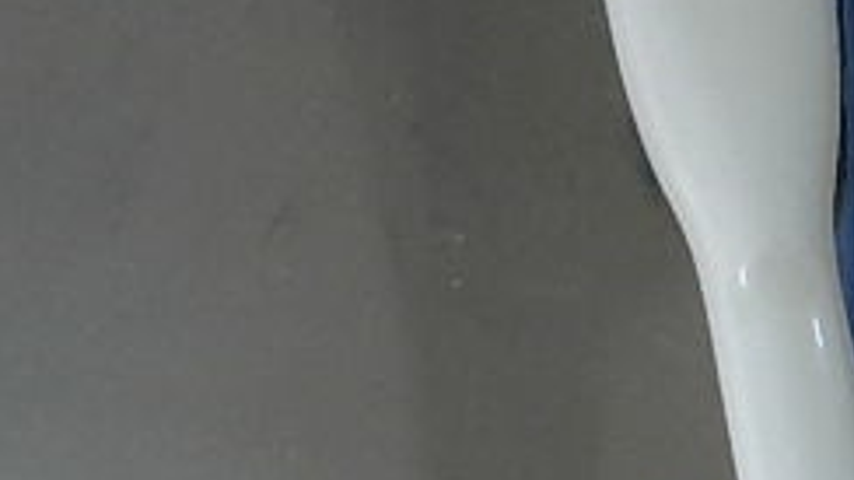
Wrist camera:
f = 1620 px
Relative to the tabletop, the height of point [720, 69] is 5 centimeters.
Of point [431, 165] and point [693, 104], point [693, 104] is higher.
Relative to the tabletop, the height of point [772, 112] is 5 centimeters.
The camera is 32 centimeters above the tabletop.
